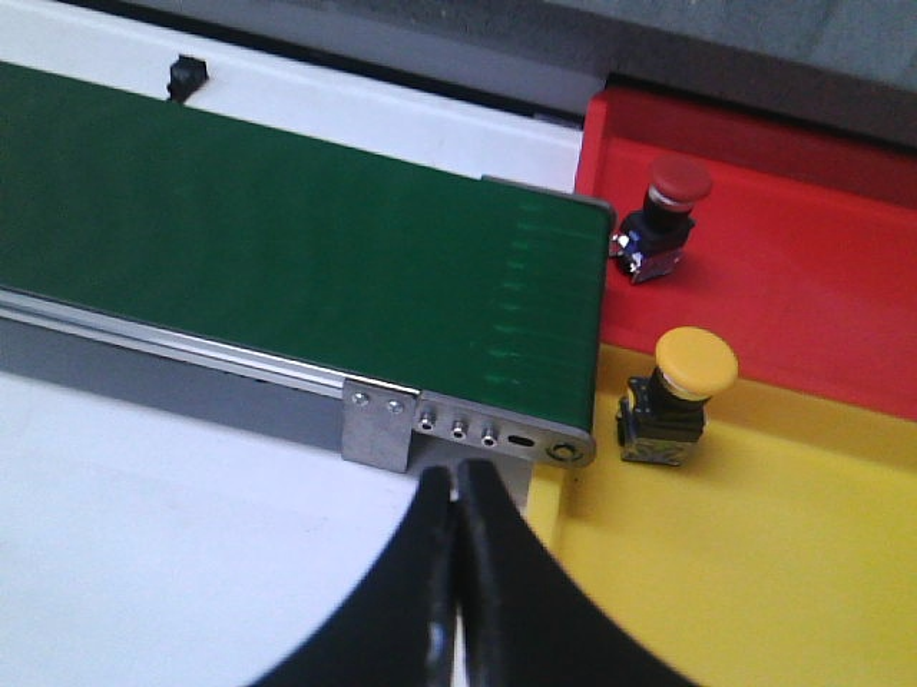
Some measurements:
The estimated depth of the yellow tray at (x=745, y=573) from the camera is 342 mm.
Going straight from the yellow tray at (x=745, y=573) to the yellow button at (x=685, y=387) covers 101 mm.
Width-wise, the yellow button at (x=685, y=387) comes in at 36 mm.
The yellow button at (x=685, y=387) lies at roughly 318 mm from the camera.
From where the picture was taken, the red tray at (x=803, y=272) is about 486 mm away.
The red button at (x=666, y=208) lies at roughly 414 mm from the camera.
